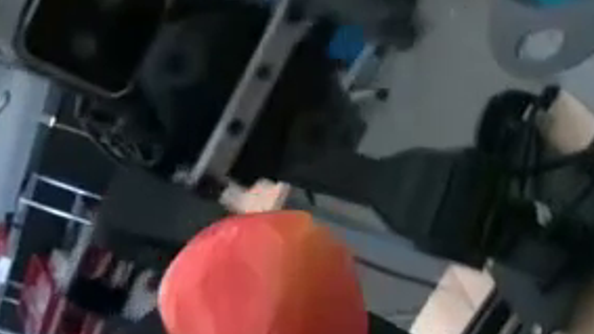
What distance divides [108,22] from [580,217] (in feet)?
1.485

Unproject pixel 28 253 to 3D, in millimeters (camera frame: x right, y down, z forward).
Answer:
(-1986, 630, 4773)

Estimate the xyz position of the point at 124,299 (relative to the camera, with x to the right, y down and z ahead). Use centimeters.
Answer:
(-6.0, 4.6, 22.9)

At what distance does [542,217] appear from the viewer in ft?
1.882

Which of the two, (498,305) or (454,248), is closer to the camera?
(454,248)

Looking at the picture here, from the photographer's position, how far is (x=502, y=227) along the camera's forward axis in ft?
1.827

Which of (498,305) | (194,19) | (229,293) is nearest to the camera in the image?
(229,293)

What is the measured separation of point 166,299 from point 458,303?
0.676m

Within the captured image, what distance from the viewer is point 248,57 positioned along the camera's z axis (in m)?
0.224

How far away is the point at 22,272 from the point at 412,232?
4786 millimetres

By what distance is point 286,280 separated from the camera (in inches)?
3.27

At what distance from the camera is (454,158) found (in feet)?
1.766

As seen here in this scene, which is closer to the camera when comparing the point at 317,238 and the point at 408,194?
the point at 317,238

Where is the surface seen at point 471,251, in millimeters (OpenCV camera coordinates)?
(131, 65, 541)

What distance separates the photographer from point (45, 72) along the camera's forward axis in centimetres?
21.2

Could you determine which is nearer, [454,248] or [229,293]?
[229,293]

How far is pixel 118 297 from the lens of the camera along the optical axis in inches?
9.00

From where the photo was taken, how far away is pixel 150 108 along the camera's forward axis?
8.98 inches

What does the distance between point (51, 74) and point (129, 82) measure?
2.6cm

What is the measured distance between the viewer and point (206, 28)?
0.724 ft

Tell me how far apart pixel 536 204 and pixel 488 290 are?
0.116 m

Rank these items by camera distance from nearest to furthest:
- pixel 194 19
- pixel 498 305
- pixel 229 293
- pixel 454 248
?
pixel 229 293
pixel 194 19
pixel 454 248
pixel 498 305

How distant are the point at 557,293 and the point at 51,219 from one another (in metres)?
4.705
